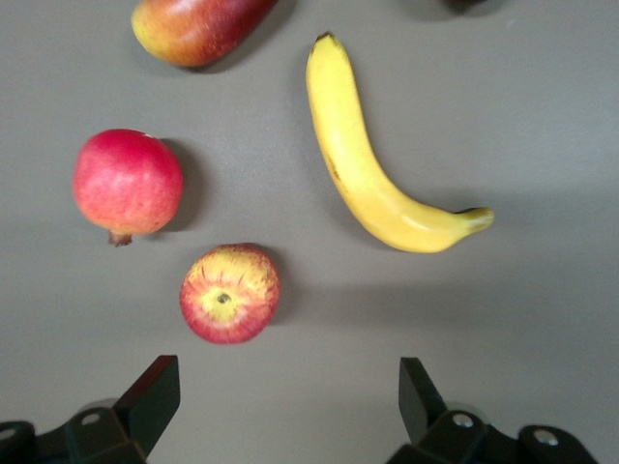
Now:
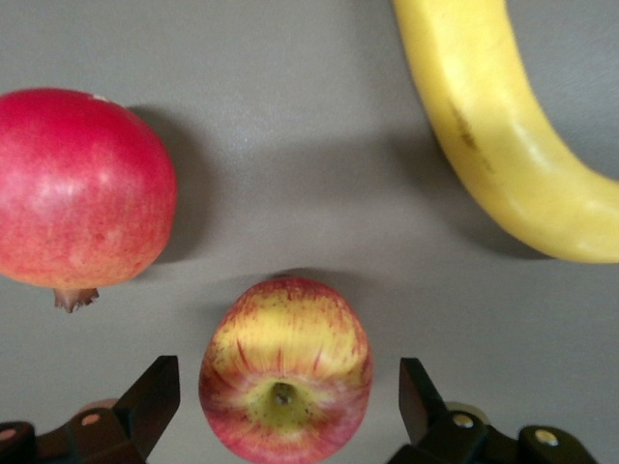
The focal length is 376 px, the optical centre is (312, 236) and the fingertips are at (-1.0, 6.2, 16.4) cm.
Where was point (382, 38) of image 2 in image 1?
[307, 114]
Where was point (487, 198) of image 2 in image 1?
[349, 208]
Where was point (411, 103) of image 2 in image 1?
[321, 152]
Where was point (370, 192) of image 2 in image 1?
[294, 202]
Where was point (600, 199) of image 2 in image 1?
[406, 213]
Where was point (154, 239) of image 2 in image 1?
[167, 210]
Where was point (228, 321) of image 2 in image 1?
[200, 258]
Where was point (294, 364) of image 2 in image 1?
[228, 280]
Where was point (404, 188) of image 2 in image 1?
[315, 201]
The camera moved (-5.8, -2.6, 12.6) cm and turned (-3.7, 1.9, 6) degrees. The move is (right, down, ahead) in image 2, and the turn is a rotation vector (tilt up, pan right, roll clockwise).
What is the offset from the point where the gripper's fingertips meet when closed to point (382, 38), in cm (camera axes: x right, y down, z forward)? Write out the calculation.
Same point in image 1: (307, 114)
Lens distortion: small
Corrected for the turn = (307, 114) rotated by (3.7, -1.9, -6) degrees = (280, 88)
Parallax in x = 280 - 382 = -102 px
Pixels from centre = 280 - 312 = -32 px
Depth = (focal length * move right - pixels from centre * move ahead) / parallax = (376 * (-5.8) - (-32) * 12.6) / (-102) = (-2180.8 - (-403.2)) / (-102) = -1777.6 / (-102) = 17.4 cm
Right of the camera = (x - centre x) * depth / focal length = (382 - 312) * 17.4 / 376 = 3.2 cm
Down from the camera = (y - centre y) * depth / focal length = (38 - 236) * 17.4 / 376 = -9.2 cm
From the fingertips = (right, down, depth) - fingertips = (3.2, -9.2, 17.4) - (-1.0, 6.2, 16.4) = (4.2, -15.4, 1.0) cm
Between the fingers? no
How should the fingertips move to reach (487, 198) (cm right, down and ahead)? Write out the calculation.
Same point in image 1: (349, 208)
Lens distortion: small
Corrected for the turn = (349, 208) rotated by (3.7, -1.9, -6) degrees = (332, 180)
Parallax in x = 332 - 487 = -155 px
Pixels from centre = 332 - 312 = 20 px
Depth = (focal length * move right - pixels from centre * move ahead) / parallax = (376 * (-5.8) - 20 * 12.6) / (-155) = (-2180.8 - 252) / (-155) = -2432.8 / (-155) = 15.7 cm
Right of the camera = (x - centre x) * depth / focal length = (487 - 312) * 15.7 / 376 = 7.3 cm
Down from the camera = (y - centre y) * depth / focal length = (198 - 236) * 15.7 / 376 = -1.6 cm
From the fingertips = (right, down, depth) - fingertips = (7.3, -1.6, 15.7) - (-1.0, 6.2, 16.4) = (8.3, -7.8, -0.7) cm
Between the fingers? no
